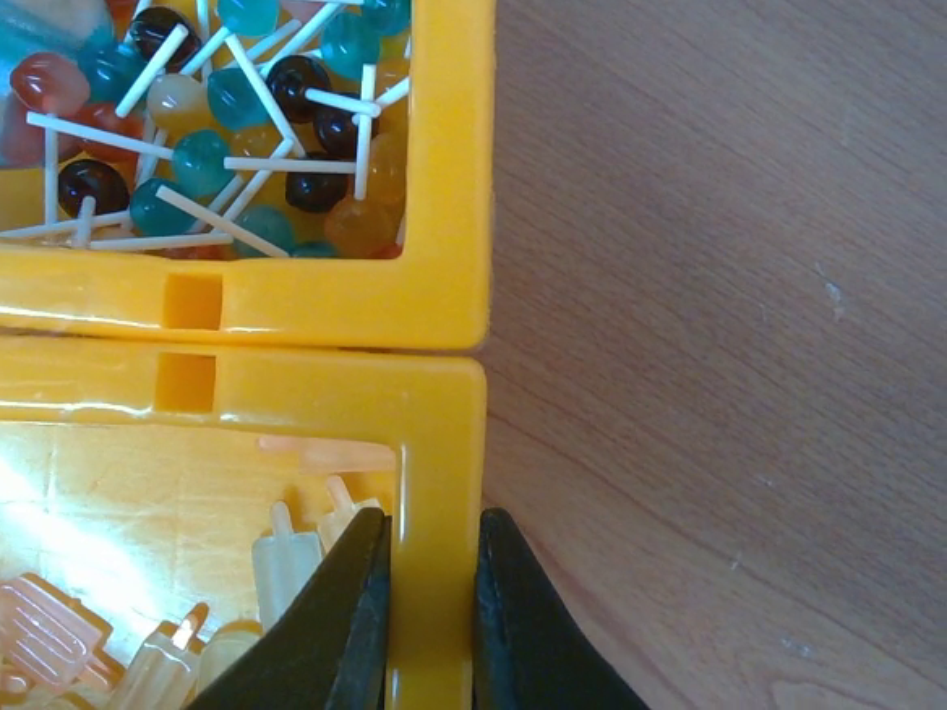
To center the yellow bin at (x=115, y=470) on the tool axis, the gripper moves 2.9 in left and 0.8 in down.
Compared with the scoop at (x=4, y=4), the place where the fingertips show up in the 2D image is lower.
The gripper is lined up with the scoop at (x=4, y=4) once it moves 3.5 in left and 2.9 in up.
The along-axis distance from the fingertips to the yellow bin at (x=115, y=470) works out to 1.6 in.
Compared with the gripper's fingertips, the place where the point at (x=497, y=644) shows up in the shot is lower.
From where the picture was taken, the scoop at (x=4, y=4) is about 5.0 in away.
